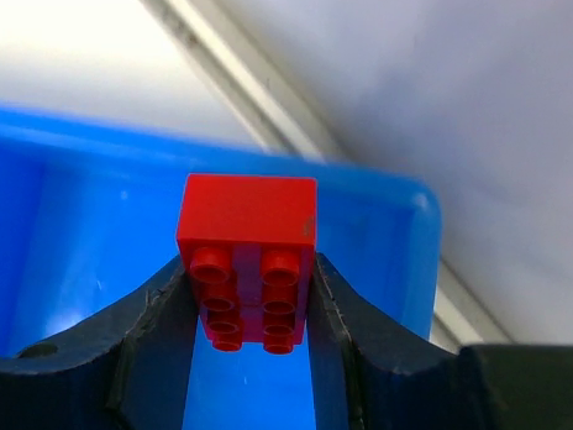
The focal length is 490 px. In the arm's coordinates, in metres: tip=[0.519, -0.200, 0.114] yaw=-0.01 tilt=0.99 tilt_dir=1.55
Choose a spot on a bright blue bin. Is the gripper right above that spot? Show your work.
Bright blue bin: pixel (10, 224)
Where the gripper would land: (251, 264)
Offset right in the picture ≈ -0.111 m
Offset up in the picture ≈ 0.016 m
Picture right, in the arm's axes = (cos(yaw), sin(yaw)) = (cos(-0.01), sin(-0.01)) = (1.000, -0.010)
Picture up, in the arm's axes = (-sin(yaw), cos(yaw)) = (0.010, 1.000)
Move = offset right × picture right + offset up × picture up = -0.111 × (1.000, -0.010) + 0.016 × (0.010, 1.000) = (-0.111, 0.017) m
New position = tip + move = (0.519, -0.200) + (-0.111, 0.017) = (0.408, -0.183) m
Distance to move = √((-0.111)² + 0.017²) = 0.112 m
Lined up (within 0.02 m)? 0.112 ≥ 0.02, so no
